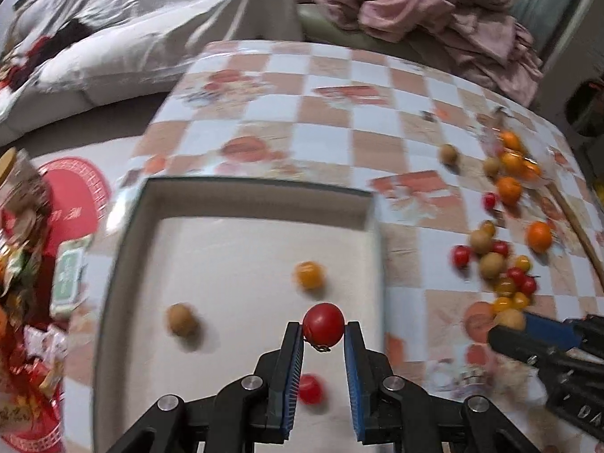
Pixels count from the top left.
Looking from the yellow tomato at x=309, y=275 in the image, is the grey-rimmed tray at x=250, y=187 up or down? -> Up.
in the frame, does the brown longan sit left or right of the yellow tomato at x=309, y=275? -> Left.
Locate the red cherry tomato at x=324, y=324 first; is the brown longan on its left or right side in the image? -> Left.
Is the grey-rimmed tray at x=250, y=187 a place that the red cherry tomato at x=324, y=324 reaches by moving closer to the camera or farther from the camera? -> Farther.
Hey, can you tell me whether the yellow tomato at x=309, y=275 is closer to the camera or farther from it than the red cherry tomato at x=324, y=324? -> Farther.
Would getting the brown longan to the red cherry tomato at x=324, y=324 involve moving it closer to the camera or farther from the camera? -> Closer.
